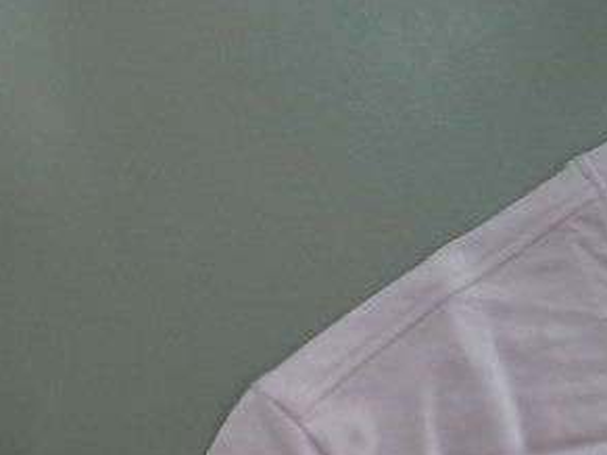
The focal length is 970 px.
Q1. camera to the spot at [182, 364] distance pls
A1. 11.3 in

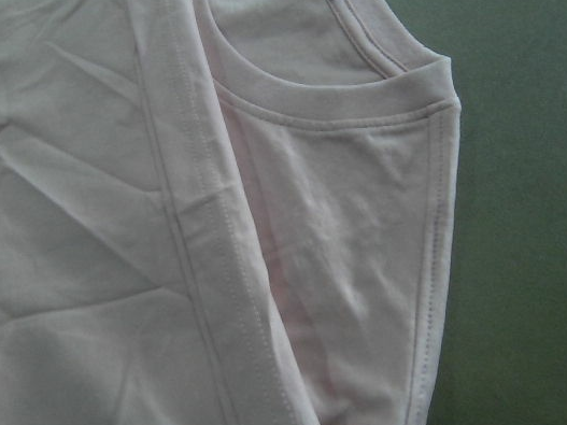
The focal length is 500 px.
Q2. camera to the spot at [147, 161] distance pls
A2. 8.3 in

